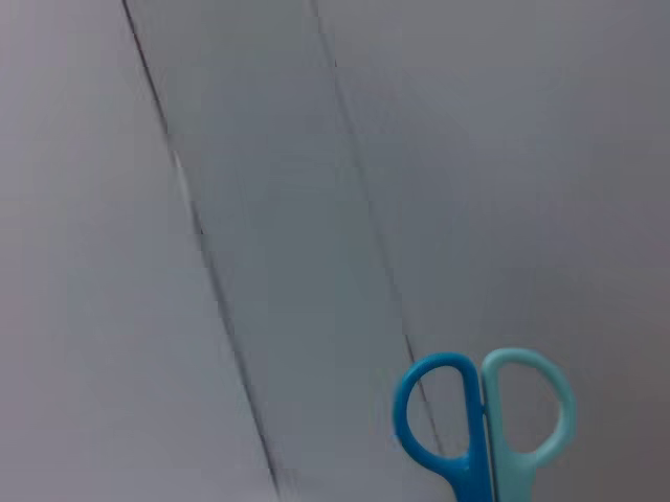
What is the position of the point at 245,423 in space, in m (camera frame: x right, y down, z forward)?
(-0.144, 0.256, 0.952)

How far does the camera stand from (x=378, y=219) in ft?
1.968

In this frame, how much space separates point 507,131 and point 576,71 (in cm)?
6.7

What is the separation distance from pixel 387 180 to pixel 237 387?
0.502 metres

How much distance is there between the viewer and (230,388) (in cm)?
94.4

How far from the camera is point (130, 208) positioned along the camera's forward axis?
0.884m

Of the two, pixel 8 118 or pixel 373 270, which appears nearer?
pixel 373 270

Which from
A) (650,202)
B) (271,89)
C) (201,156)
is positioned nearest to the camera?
(650,202)

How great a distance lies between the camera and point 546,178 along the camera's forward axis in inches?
17.63

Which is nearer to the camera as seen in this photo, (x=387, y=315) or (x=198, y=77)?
(x=387, y=315)

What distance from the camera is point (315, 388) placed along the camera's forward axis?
786 mm

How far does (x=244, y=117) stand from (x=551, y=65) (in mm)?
403

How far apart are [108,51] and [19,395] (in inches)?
18.47

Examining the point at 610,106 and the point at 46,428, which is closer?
the point at 610,106

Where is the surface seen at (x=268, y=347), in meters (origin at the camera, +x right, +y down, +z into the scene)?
(-0.099, 0.129, 0.854)

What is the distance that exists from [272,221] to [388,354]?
221 millimetres

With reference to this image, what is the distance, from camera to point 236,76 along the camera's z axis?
728mm

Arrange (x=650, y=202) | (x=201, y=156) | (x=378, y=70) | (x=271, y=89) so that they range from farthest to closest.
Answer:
1. (x=201, y=156)
2. (x=271, y=89)
3. (x=378, y=70)
4. (x=650, y=202)

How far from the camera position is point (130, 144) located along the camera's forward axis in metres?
0.890

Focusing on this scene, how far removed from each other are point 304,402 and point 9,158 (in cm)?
48.2

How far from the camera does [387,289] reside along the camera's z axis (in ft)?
2.027

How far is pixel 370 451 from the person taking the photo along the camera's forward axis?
725 millimetres

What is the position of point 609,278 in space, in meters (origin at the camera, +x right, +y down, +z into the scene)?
(0.182, 0.018, 0.433)
